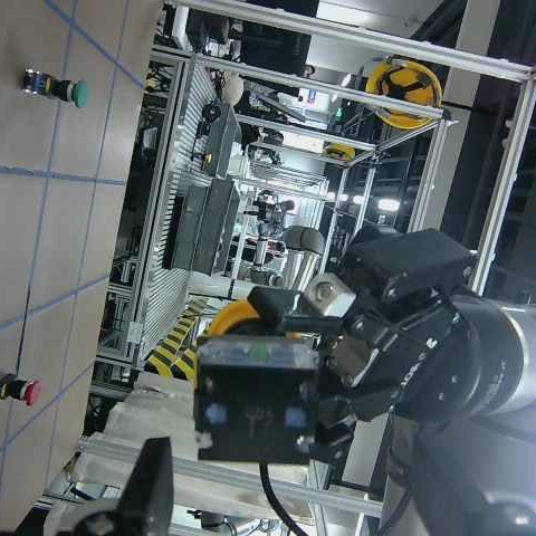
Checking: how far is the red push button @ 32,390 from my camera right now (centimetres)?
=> I'd estimate 79.0cm.
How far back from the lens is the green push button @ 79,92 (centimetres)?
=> Looks like 70.7cm.
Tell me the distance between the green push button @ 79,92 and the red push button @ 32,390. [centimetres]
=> I'd say 44.6cm.
